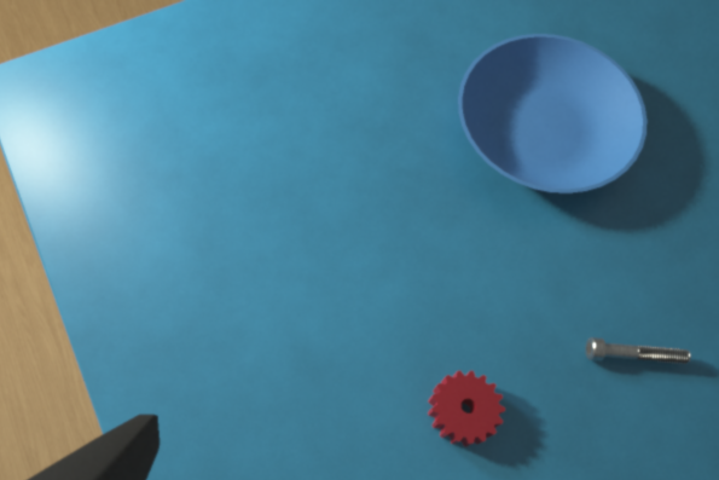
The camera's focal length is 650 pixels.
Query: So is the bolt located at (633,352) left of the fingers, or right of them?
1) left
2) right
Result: 2)
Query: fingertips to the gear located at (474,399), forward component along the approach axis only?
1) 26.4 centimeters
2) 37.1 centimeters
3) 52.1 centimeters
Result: 1)
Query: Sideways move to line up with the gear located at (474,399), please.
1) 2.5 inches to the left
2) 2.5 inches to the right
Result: 2)
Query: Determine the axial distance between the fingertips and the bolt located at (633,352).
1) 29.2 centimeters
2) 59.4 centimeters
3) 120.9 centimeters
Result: 1)
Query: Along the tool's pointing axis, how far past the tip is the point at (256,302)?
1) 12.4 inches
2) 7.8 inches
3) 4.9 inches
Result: 1)
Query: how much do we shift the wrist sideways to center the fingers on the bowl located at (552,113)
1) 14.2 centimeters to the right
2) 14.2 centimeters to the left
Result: 1)
